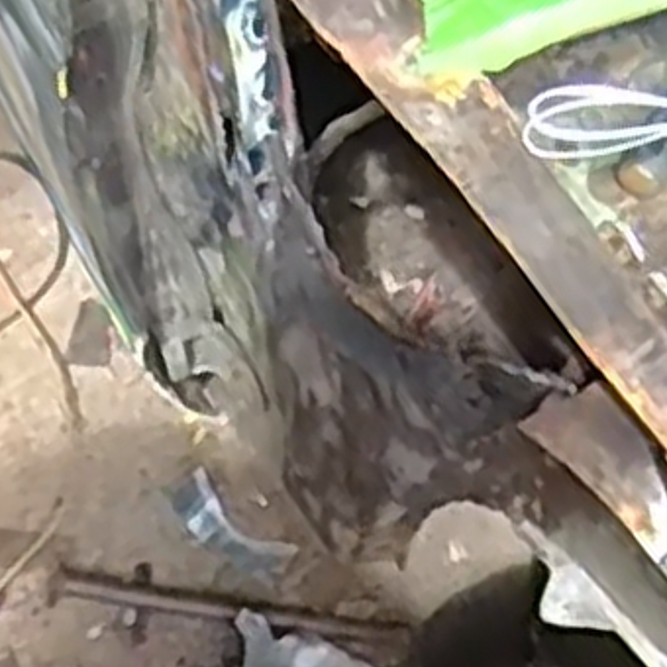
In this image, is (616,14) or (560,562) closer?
(616,14)

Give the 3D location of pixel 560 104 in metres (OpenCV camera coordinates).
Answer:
(0.094, -0.095, 0.570)

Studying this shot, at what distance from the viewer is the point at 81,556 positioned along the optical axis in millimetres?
1535

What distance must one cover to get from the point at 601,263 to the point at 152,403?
1154 mm

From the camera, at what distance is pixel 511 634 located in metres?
1.47

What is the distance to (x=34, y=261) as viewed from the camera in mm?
1756

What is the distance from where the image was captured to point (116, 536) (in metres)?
1.54

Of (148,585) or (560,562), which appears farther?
(148,585)

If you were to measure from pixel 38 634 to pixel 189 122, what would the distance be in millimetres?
839

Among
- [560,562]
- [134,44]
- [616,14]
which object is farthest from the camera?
[134,44]

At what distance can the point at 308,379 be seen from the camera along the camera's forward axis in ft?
2.54

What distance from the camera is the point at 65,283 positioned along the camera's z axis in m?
1.75

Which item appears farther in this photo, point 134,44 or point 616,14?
point 134,44

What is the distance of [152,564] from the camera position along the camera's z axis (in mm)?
1534

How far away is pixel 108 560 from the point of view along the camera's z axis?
1535 millimetres

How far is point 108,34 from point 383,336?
241mm

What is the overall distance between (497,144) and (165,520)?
1.05 m

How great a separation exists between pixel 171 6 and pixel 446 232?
0.57 meters

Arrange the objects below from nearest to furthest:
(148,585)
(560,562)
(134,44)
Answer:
(560,562)
(134,44)
(148,585)

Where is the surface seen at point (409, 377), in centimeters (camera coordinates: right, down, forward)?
(3.6, 2.1, 66.9)

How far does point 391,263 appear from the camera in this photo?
1.26 metres

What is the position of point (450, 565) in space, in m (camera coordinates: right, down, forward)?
(0.126, 0.248, 1.517)

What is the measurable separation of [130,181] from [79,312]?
0.87 meters
